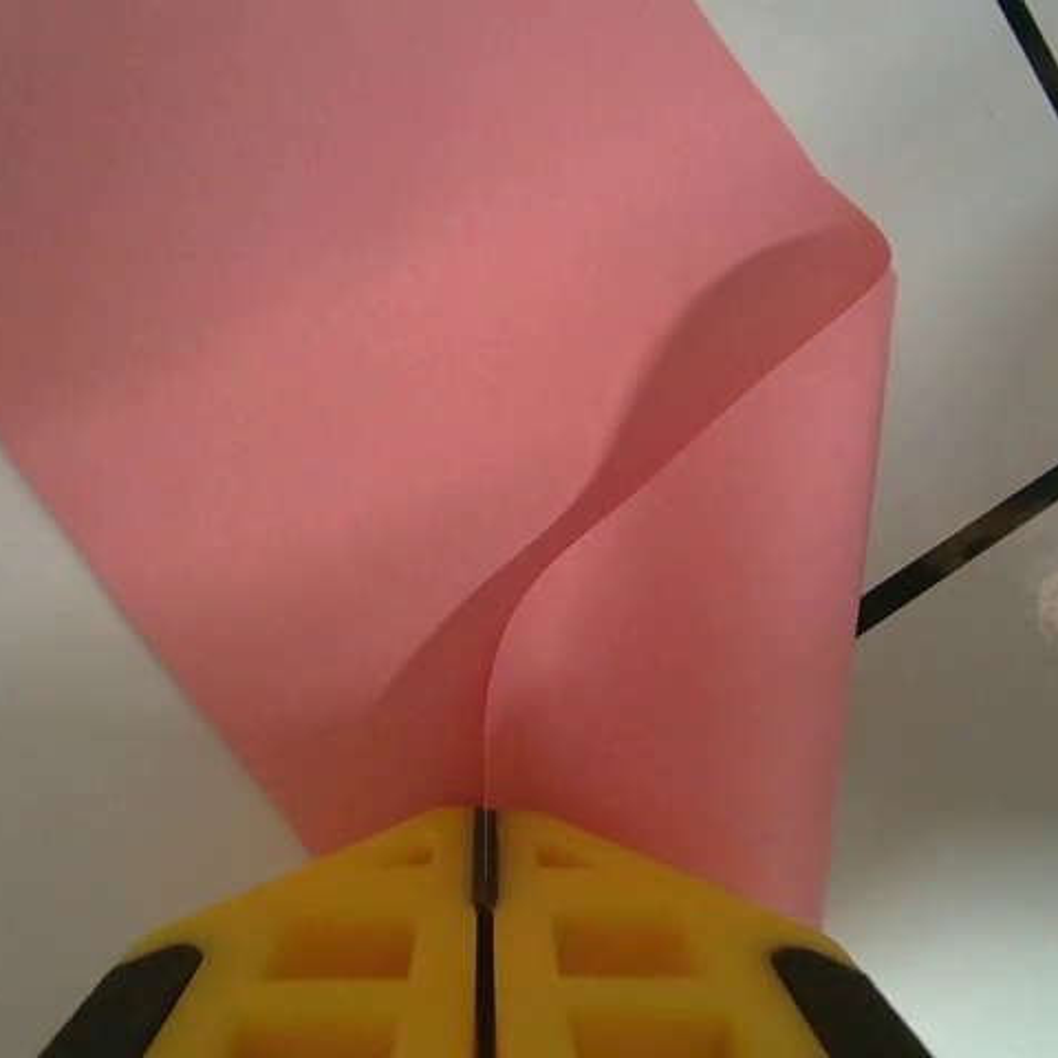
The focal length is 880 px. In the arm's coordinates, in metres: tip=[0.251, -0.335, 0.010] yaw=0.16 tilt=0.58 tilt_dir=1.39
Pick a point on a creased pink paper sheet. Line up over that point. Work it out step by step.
Creased pink paper sheet: pixel (426, 347)
Spot straight below the gripper: (482, 845)
Error right in the image: about -0.006 m
Error up in the image: about 0.056 m
Image right, in the arm's axes = (cos(yaw), sin(yaw)) = (cos(0.16), sin(0.16)) = (0.987, 0.159)
Image up, in the arm's axes = (-sin(yaw), cos(yaw)) = (-0.159, 0.987)
Move = error right * image right + error up * image up = -0.006 * (0.987, 0.159) + 0.056 * (-0.159, 0.987) = (-0.015, 0.054) m
Goal = tip + move = (0.251, -0.335) + (-0.015, 0.054) = (0.236, -0.281) m
Distance to move = sqrt((-0.015)^2 + 0.054^2) = 0.056 m
Lined up before the move (within 0.02 m)? 0.056 >= 0.02, so no
